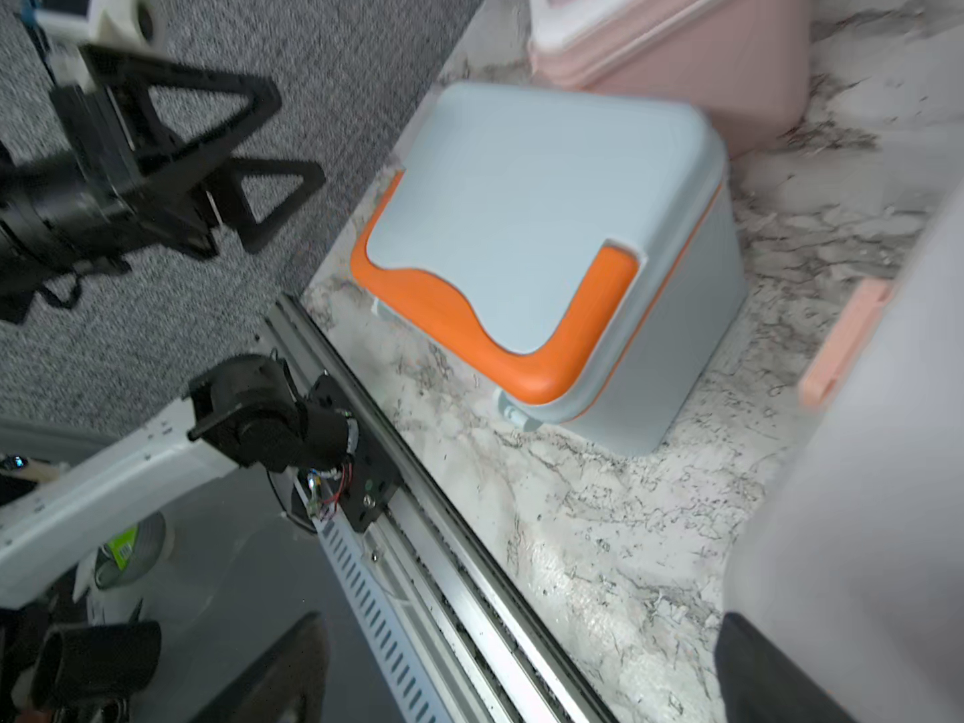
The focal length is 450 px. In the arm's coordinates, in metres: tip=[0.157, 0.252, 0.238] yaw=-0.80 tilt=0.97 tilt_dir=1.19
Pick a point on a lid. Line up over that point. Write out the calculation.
Lid: pixel (534, 222)
Where the gripper would land: (713, 608)
Offset right in the picture: about -0.038 m
Offset up in the picture: about 0.176 m
Picture right, in the arm's axes = (cos(yaw), sin(yaw)) = (cos(-0.80), sin(-0.80)) = (0.697, -0.717)
Picture up, in the arm's axes = (-sin(yaw), cos(yaw)) = (0.717, 0.697)
Move = offset right * picture right + offset up * picture up = -0.038 * (0.697, -0.717) + 0.176 * (0.717, 0.697) = (0.100, 0.150) m
Goal = tip + move = (0.157, 0.252) + (0.100, 0.150) = (0.257, 0.402) m
Length of the move = sqrt(0.100^2 + 0.150^2) = 0.180 m
Lined up to begin with (within 0.02 m)? 0.180 >= 0.02, so no
